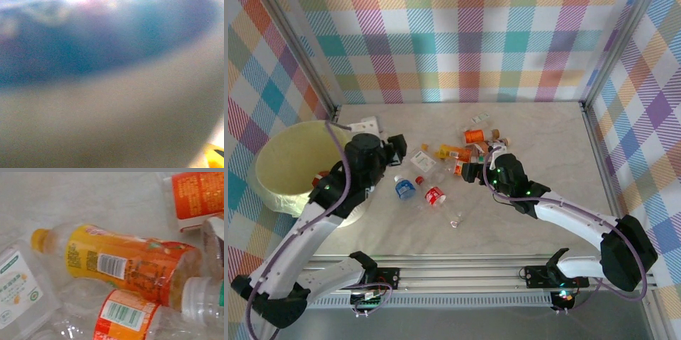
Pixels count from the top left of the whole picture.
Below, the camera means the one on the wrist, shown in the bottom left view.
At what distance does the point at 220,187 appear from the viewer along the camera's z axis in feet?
0.911

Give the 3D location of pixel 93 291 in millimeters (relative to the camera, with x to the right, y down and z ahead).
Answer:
(-16, 31, 252)

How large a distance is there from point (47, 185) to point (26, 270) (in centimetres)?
22.8

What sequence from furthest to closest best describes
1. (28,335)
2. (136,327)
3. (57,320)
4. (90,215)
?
1. (90,215)
2. (28,335)
3. (57,320)
4. (136,327)

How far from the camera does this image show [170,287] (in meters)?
0.241

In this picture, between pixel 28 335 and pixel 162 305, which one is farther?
pixel 28 335

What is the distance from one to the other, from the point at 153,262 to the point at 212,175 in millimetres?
101

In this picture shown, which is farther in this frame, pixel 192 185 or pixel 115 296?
pixel 192 185

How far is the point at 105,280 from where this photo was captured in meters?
0.284

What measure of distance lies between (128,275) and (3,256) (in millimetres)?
171

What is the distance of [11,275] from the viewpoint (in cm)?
32.7

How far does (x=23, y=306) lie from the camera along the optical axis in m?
0.293

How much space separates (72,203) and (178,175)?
0.193 meters

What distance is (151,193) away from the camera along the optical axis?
0.392 metres

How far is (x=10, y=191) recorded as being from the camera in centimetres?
54.3

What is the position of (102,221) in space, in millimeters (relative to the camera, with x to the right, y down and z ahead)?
(-13, -45, 396)

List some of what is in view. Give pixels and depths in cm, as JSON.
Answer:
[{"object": "yellow bottle", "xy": [129, 265], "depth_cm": 26.2}]

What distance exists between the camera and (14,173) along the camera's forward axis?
57.8 centimetres
